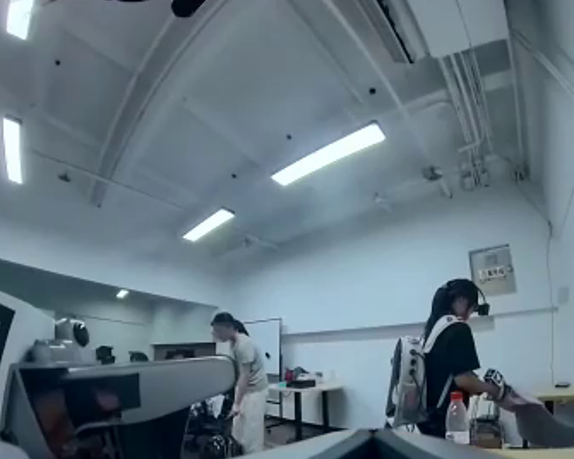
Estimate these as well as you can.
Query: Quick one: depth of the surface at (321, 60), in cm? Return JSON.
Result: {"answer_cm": 228.2}
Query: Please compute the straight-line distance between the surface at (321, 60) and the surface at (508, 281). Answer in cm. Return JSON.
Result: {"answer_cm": 280.5}
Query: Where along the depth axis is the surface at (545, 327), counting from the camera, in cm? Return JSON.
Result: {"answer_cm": 151.8}
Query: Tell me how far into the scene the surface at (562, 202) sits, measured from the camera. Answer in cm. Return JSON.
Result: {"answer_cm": 135.1}
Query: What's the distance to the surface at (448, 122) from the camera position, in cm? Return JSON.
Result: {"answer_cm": 229.9}
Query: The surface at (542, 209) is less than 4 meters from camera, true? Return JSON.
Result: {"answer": true}
